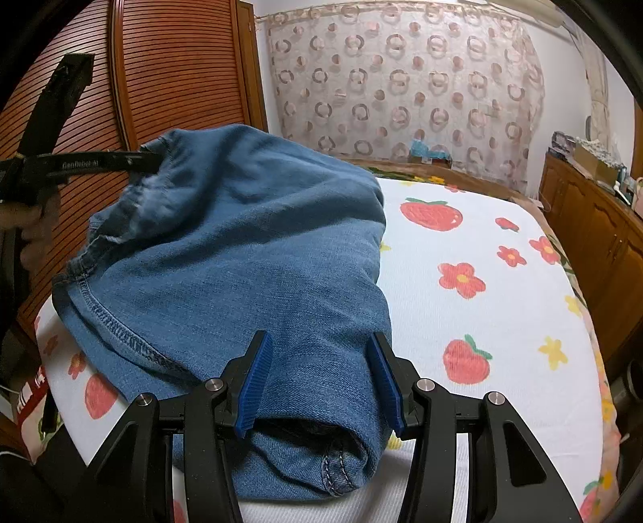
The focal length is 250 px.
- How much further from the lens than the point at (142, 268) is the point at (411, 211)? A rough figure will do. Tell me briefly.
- I'd say 11 cm.
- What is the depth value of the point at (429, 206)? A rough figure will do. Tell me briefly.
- It's roughly 29 cm from the lens.
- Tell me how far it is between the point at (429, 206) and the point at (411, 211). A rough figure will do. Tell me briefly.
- It's about 3 cm.
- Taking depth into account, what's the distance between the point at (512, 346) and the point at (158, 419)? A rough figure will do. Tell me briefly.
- Just about 21 cm.
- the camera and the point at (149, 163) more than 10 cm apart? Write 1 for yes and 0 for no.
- 1
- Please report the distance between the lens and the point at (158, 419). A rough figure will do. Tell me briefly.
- 6 cm or so.
